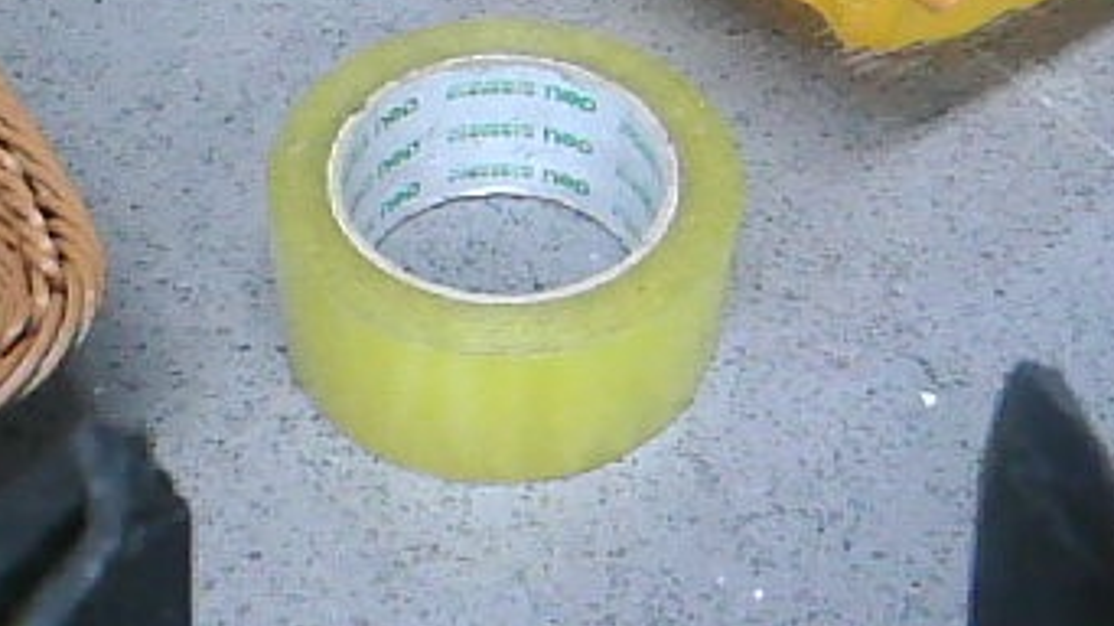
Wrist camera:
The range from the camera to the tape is 340 millimeters.
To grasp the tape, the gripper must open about 101 millimeters.
